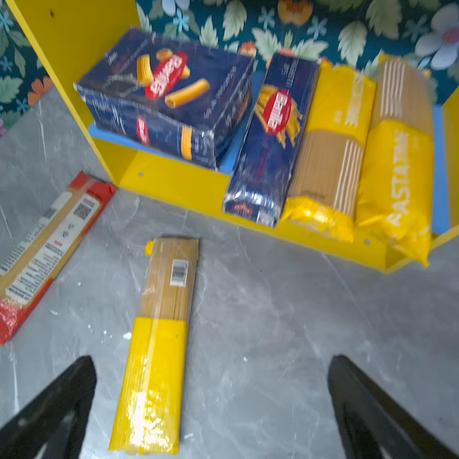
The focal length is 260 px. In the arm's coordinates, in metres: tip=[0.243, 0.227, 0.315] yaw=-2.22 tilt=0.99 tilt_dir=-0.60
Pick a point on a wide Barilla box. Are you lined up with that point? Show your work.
Wide Barilla box: pixel (163, 93)
Where the gripper would land if lowered vertically: (222, 376)
Gap right in the image ≈ -0.059 m
Gap up in the image ≈ 0.285 m
Image right, in the arm's axes = (cos(yaw), sin(yaw)) = (cos(-2.22), sin(-2.22)) = (-0.605, -0.797)
Image up, in the arm's axes = (-sin(yaw), cos(yaw)) = (0.797, -0.605)
Move = gap right × image right + gap up × image up = -0.059 × (-0.605, -0.797) + 0.285 × (0.797, -0.605) = (0.263, -0.125) m
New position = tip + move = (0.243, 0.227) + (0.263, -0.125) = (0.506, 0.102) m
Length of the move = √(0.263² + (-0.125)²) = 0.291 m
Lined up (within 0.02 m)? 0.291 ≥ 0.02, so no
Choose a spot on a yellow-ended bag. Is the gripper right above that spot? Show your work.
Yellow-ended bag: pixel (396, 185)
Where the gripper would land if lowered vertically: (222, 376)
Gap right in the image ≈ 0.187 m
Gap up in the image ≈ 0.158 m
Image right, in the arm's axes = (cos(yaw), sin(yaw)) = (cos(-2.22), sin(-2.22)) = (-0.605, -0.797)
Image up, in the arm's axes = (-sin(yaw), cos(yaw)) = (0.797, -0.605)
Move = gap right × image right + gap up × image up = 0.187 × (-0.605, -0.797) + 0.158 × (0.797, -0.605) = (0.013, -0.245) m
New position = tip + move = (0.243, 0.227) + (0.013, -0.245) = (0.256, -0.018) m
Length of the move = √(0.013² + (-0.245)²) = 0.245 m
Lined up (within 0.02 m)? 0.245 ≥ 0.02, so no
